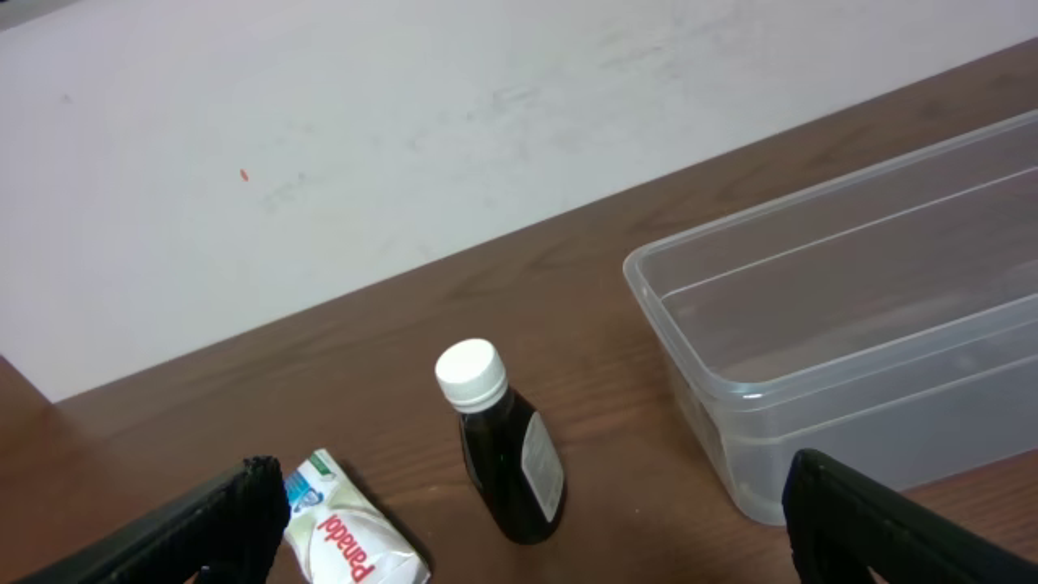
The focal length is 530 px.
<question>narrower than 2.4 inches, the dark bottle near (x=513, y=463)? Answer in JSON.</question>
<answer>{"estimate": true}</answer>
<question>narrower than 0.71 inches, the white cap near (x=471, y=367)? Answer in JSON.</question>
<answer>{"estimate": false}</answer>
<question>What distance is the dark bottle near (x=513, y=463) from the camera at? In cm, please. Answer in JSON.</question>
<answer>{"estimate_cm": 25.2}</answer>
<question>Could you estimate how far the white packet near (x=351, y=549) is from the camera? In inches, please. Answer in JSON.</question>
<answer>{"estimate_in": 10.8}</answer>
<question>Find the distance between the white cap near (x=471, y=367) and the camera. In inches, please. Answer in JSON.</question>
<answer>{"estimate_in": 9.3}</answer>
